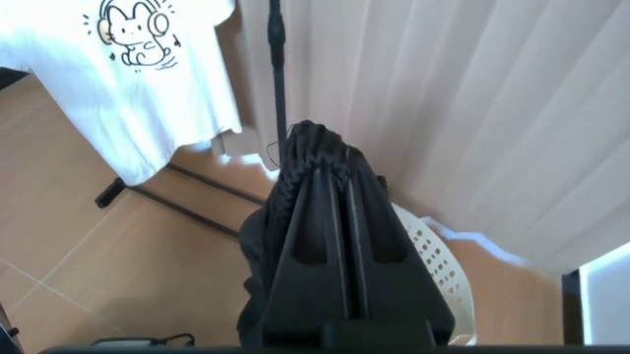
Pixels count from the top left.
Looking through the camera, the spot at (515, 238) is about 116.6 cm away.
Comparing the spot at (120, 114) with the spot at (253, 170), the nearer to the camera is the spot at (120, 114).
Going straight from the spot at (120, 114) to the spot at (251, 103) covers 43.1 cm.
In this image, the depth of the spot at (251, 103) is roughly 115.0 cm.
